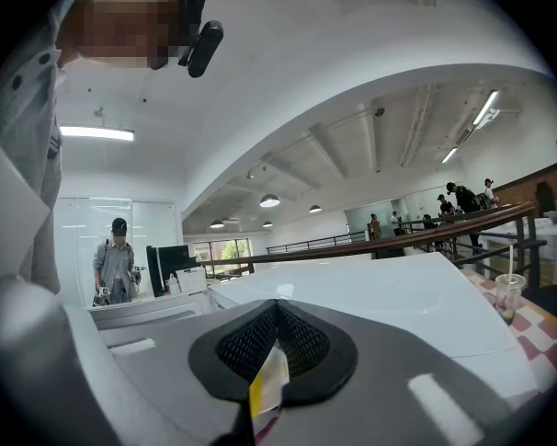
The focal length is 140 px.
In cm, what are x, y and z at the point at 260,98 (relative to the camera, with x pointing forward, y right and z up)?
(133.6, -21.2, 148.1)

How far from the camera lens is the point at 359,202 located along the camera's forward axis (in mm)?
4111

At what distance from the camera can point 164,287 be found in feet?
3.43

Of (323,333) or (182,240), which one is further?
(182,240)

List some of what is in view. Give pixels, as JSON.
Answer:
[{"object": "person", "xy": [115, 262]}]

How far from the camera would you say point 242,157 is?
151.4 centimetres

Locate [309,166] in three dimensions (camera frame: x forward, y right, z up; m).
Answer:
(3.790, 0.881, 1.613)

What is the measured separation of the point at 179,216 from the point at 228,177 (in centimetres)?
177.7

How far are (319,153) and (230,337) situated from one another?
3843mm

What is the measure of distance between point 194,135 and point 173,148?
591 millimetres

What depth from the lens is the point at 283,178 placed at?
3.90 m

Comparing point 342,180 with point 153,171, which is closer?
point 153,171

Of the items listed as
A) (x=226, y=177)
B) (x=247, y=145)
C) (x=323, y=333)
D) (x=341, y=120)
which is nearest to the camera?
(x=323, y=333)

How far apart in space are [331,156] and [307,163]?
68.5cm

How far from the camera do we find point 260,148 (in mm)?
1418

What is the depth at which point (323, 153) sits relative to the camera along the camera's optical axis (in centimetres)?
326.4

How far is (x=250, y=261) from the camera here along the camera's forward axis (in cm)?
150.2

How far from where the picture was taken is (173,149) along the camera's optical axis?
232.6 centimetres
